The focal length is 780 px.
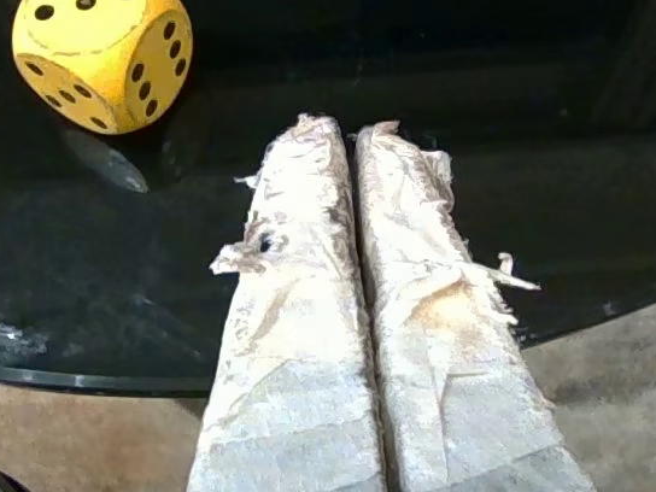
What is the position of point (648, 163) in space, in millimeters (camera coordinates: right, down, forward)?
(115, -31, 287)

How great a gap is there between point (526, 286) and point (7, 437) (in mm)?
555

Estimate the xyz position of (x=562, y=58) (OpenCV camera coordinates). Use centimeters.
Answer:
(9.2, -7.4, 30.6)

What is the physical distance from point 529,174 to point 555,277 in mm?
41

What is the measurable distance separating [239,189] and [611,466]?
492 millimetres

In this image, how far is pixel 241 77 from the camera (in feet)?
1.006

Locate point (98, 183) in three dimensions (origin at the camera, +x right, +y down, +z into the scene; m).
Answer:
(-0.088, -0.024, 0.290)

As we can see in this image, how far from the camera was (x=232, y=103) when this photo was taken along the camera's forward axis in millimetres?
301

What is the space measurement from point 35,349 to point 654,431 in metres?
0.551

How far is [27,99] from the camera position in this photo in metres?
0.305

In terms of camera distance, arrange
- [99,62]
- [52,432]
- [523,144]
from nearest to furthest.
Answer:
[99,62]
[523,144]
[52,432]

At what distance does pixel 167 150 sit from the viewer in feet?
0.966

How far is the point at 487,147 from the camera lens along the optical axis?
292 millimetres

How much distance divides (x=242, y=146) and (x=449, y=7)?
0.105 meters

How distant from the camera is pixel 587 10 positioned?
1.031 ft

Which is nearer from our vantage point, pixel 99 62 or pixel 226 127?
pixel 99 62

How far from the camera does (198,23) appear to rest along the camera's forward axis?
0.318m

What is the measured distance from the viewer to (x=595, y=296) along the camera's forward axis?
266 millimetres

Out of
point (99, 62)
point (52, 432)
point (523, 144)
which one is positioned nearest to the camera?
point (99, 62)

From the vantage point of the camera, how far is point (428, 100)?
300 millimetres

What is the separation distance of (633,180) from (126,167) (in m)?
0.188

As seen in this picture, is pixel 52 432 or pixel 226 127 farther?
pixel 52 432

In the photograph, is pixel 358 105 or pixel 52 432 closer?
pixel 358 105
